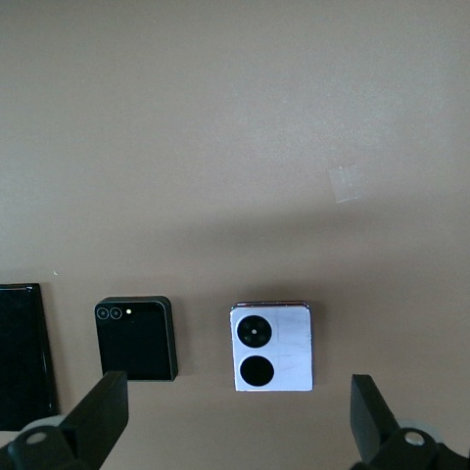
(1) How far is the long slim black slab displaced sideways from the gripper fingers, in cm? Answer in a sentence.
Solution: Centering the tool tip on the long slim black slab calls for a sideways translation of 24.8 centimetres to the left.
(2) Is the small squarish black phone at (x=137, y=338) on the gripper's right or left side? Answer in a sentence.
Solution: To bring the tool in line with the small squarish black phone at (x=137, y=338), nudge it left.
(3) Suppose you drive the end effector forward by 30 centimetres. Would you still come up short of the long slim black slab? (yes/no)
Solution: no
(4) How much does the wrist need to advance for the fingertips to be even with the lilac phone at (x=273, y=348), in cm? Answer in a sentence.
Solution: Ignoring sideways offset, the lilac phone at (x=273, y=348) is ahead of the fingertips along the gripper's pointing direction by 18.3 centimetres.
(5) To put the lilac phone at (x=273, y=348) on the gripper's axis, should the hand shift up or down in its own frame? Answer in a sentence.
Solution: In the gripper's frame, pointing straight at the lilac phone at (x=273, y=348) requires the gripper to move down.
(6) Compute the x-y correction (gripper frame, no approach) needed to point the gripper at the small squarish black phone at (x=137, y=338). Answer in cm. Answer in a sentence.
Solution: The alignment correction needed for the small squarish black phone at (x=137, y=338) in the gripper frame is 11.2 centimetres to the left and 5.0 centimetres down.
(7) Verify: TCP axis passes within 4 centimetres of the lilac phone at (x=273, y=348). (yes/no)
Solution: no
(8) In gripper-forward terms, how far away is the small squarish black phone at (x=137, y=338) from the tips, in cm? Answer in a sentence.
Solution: The remaining forward travel before the fingers are even with the small squarish black phone at (x=137, y=338) is 19.5 centimetres.
